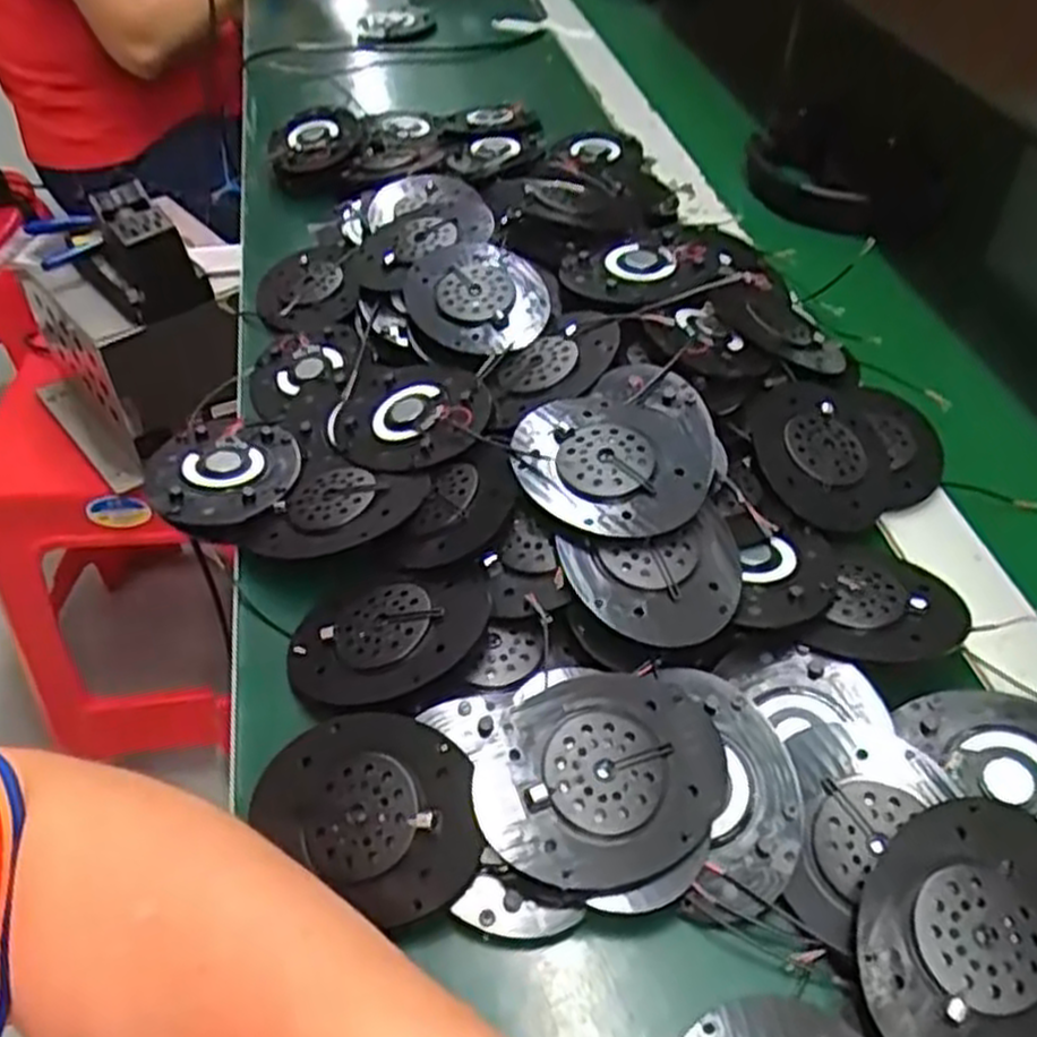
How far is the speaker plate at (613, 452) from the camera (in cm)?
38.2
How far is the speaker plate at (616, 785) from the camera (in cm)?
30.7
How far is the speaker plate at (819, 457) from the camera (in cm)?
42.4
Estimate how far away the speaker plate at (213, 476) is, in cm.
42.4
